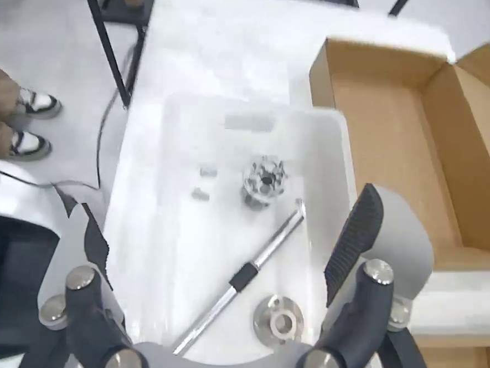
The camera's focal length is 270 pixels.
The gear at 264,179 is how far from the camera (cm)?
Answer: Somewhere near 30cm.
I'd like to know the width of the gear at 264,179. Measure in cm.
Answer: Maybe 5cm.
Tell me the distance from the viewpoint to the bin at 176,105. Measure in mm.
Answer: 308mm.
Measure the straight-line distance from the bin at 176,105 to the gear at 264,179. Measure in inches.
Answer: It comes to 5in.
